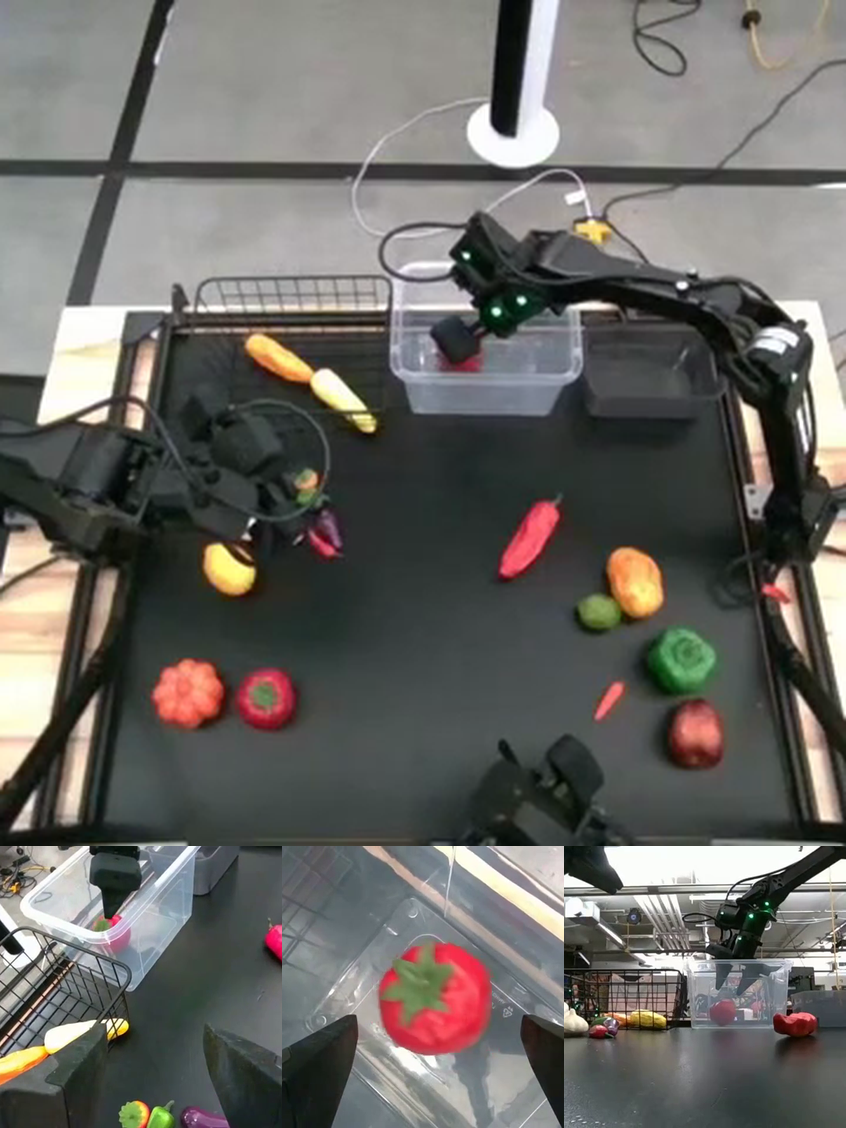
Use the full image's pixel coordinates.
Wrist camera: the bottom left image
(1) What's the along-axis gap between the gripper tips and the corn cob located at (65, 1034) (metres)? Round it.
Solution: 0.22 meters
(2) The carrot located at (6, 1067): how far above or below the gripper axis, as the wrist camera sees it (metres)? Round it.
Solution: down 0.17 meters
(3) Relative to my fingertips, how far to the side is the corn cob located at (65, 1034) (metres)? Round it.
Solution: left 0.11 meters
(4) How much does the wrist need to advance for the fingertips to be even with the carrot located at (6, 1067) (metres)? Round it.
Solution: 0.20 meters
